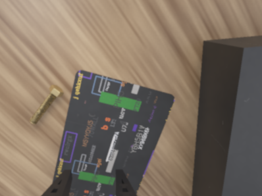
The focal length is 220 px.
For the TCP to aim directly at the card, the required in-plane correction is 0.8 cm right and 1.3 cm up.
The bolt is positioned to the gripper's left.
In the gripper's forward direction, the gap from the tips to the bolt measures 1.1 cm.
